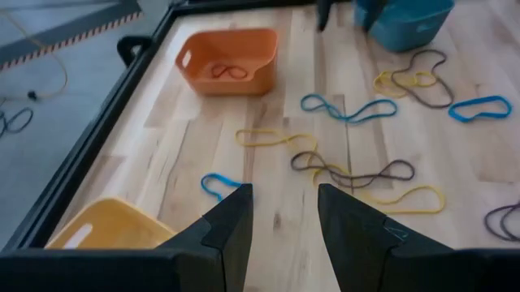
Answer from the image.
Which thirds line would the yellow plastic tub @ <110, 225> have to cross the centre of the frame to reach: right or left?
1: right 2: left

1

To push the teal basket @ <407, 25> off the nearer of the photo's left and right edges, which side of it do I poke, left or right?
1: left 2: right

1

